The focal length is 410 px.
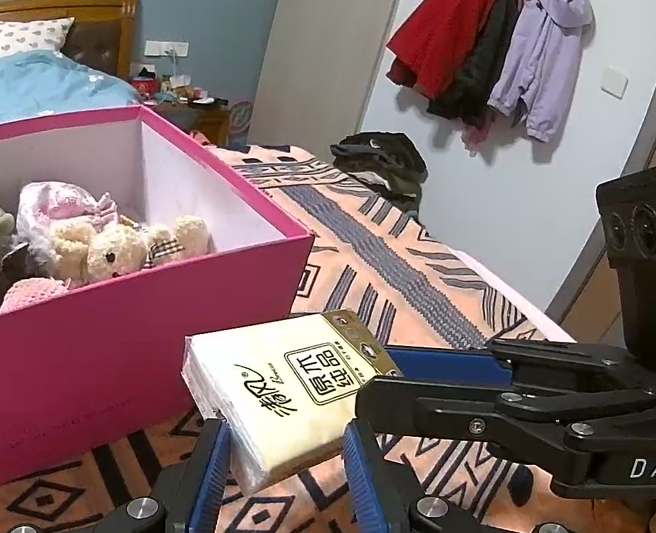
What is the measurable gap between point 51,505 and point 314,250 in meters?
0.31

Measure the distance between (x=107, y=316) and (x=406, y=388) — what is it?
11.0 centimetres

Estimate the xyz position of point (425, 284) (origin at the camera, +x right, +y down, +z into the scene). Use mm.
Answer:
(100, 17, 417)

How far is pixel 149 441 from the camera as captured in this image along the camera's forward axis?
19.0 centimetres

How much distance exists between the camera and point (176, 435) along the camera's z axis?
199 millimetres

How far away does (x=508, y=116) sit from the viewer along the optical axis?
1366 millimetres

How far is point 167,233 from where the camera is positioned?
0.26m

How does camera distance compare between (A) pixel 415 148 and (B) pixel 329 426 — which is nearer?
(B) pixel 329 426

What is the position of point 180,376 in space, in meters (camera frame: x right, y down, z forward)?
(-0.074, 0.054, 0.192)

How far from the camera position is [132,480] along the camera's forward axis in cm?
16.9

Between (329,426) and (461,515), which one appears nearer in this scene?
(461,515)

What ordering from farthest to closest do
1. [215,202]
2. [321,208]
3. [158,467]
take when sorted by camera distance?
[321,208] → [215,202] → [158,467]

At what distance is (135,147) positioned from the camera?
33.0 cm

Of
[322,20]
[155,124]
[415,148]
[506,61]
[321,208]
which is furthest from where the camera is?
[322,20]

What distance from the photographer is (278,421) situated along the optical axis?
0.11 metres

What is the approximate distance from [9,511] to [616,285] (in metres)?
1.57

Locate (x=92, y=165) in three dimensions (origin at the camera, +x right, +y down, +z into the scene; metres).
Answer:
(-0.202, -0.095, 0.311)

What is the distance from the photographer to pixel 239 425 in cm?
10.7

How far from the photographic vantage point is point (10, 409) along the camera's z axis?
0.399 ft

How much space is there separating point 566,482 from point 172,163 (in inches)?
12.27

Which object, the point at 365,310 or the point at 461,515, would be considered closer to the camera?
the point at 461,515

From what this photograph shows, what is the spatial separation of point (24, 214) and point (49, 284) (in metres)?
0.12

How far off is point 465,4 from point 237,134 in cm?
165.8
